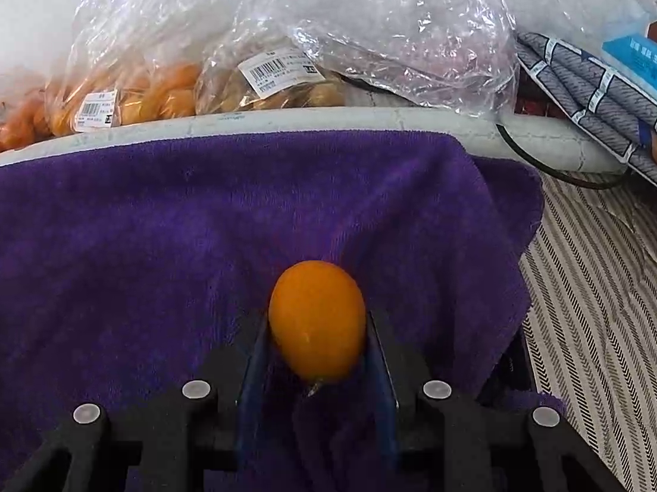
breadth of the egg-shaped yellow-orange fruit at 317,306: 2.9 cm.
the egg-shaped yellow-orange fruit at 317,306 distance from viewpoint: 10.5 cm.
